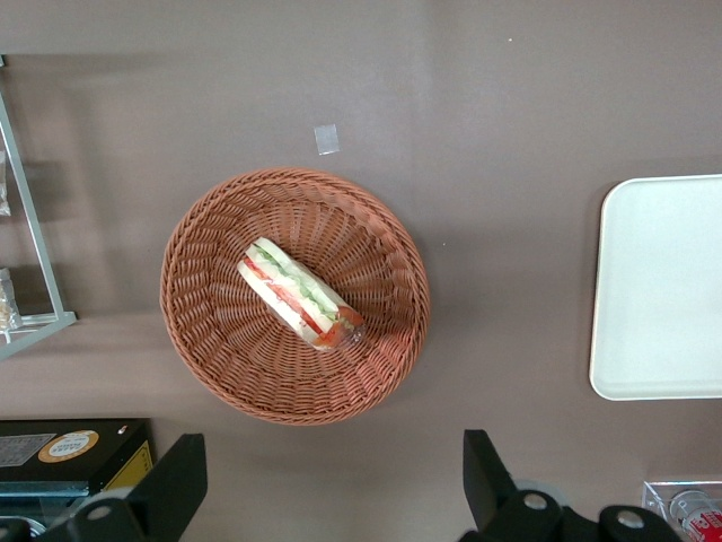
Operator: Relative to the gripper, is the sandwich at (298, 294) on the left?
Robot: yep
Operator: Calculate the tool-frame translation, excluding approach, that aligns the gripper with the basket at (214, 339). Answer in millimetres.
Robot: left: 167 millimetres / down: 83 millimetres
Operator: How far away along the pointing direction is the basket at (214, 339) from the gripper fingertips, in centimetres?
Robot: 35.9 centimetres
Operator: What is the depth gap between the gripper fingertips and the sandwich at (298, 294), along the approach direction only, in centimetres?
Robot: 26.8 centimetres
